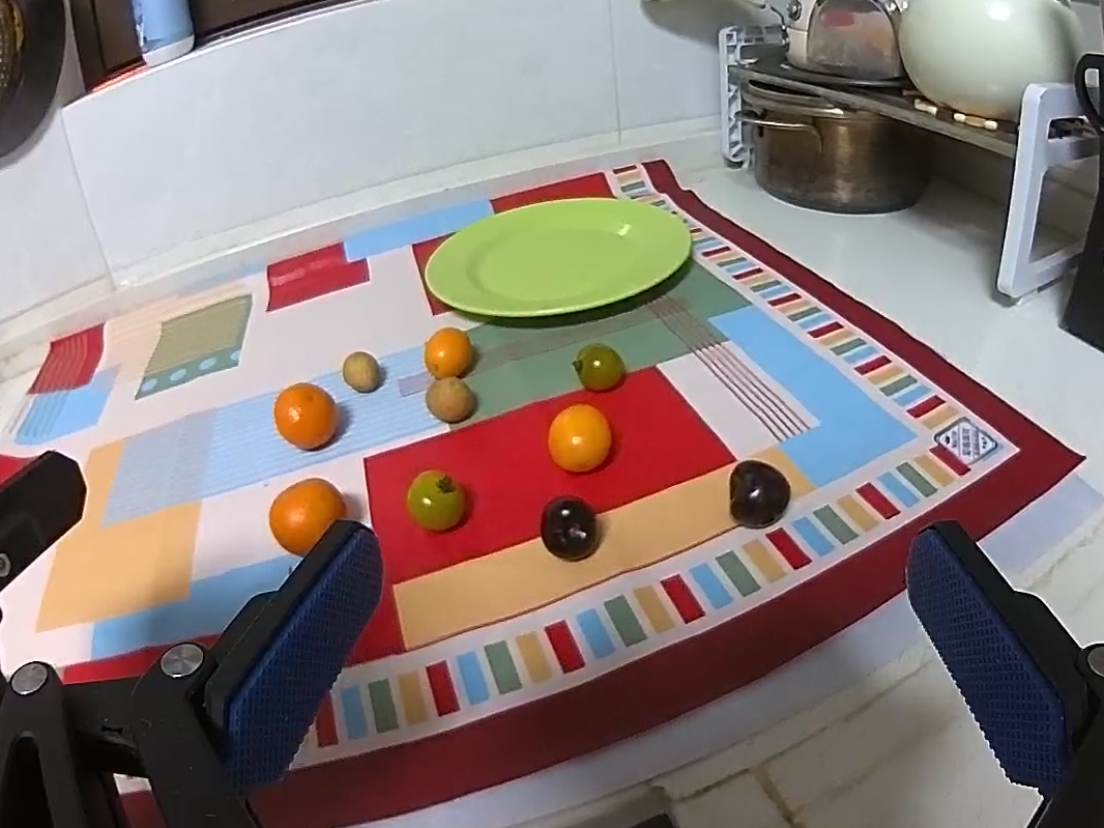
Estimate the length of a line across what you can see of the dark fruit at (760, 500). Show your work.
Real size ≈ 3.0 cm
Opposite edges: (760, 461), (760, 527)
Apparent size = 527 - 461 = 66 px
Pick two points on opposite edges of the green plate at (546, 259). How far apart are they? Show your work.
Real size ≈ 22.0 cm
Opposite edges: (423, 277), (689, 237)
Apparent size = sqrt((689 - 423)^2 + (277 - 237)^2) = 269 px
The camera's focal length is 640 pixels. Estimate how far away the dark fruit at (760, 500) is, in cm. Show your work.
Distance = focal length * real size / apparent size = 640 * 3.0 / 66 = 29.1 cm
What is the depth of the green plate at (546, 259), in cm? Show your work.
Distance = focal length * real size / apparent size = 640 * 22.0 / 269 = 52.3 cm
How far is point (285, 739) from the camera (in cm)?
6.5
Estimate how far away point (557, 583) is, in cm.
26.4
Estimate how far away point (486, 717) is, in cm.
20.7
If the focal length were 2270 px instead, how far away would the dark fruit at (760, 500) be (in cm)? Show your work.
Distance = focal length * real size / apparent size = 2270 * 3.0 / 66 = 103.2 cm
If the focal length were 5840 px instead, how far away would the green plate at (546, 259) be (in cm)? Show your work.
Distance = focal length * real size / apparent size = 5840 * 22.0 / 269 = 477.6 cm
